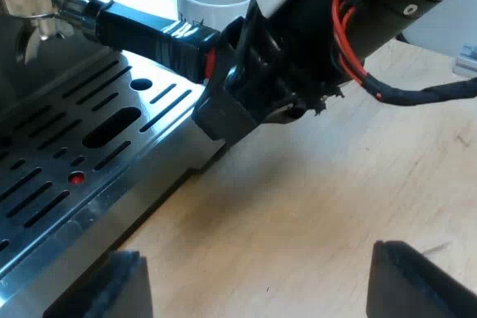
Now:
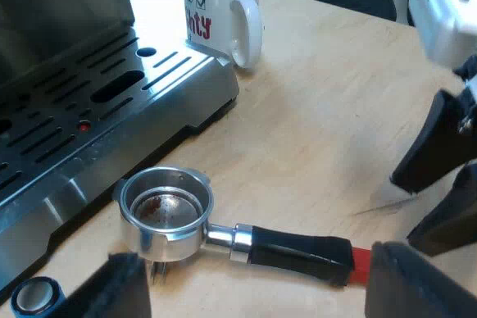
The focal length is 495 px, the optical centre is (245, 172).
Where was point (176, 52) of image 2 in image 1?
[175, 85]
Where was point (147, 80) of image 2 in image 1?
[145, 119]
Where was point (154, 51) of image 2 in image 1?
[150, 83]
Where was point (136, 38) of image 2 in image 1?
[128, 67]
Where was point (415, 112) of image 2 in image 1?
[427, 145]
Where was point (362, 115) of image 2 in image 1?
[373, 148]
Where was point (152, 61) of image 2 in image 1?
[149, 95]
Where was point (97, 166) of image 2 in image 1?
[96, 228]
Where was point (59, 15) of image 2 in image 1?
[42, 44]
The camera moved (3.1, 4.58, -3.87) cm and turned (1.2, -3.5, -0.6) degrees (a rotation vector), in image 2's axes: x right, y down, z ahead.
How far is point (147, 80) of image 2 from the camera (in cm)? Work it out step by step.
Same point in image 1: (145, 119)
Lens distortion: small
With the camera's turn undone = (145, 119) rotated by (-1.2, 3.5, 0.6) degrees = (177, 129)
Parallax in y = 129 − 80 = 49 px
Pixels from centre = 129 − 172 = -43 px
Depth = (focal length × move down − pixels from centre × move ahead) ÷ parallax = (495 × 4.58 − (-43) × (-3.87)) ÷ 49 = (2267.1 − 166.41) ÷ 49 = 2100.69 ÷ 49 = 42.9 cm
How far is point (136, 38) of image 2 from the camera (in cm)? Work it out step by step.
Same point in image 1: (128, 67)
Lens distortion: small
With the camera's turn undone = (128, 67) rotated by (-1.2, 3.5, 0.6) degrees = (161, 78)
Parallax in y = 78 − 38 = 40 px
Pixels from centre = 78 − 172 = -94 px
Depth = (focal length × move down − pixels from centre × move ahead) ÷ parallax = (495 × 4.58 − (-94) × (-3.87)) ÷ 40 = (2267.1 − 363.78) ÷ 40 = 1903.32 ÷ 40 = 47.6 cm
